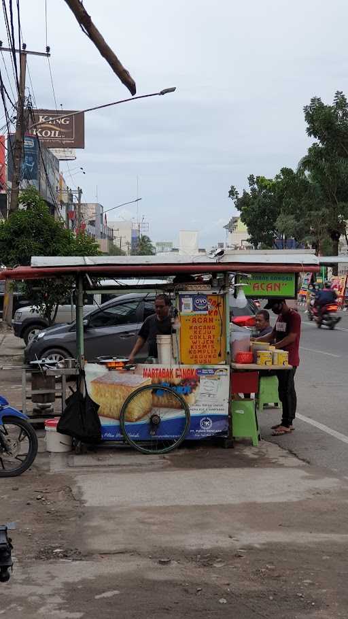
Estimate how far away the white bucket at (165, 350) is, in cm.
882.8
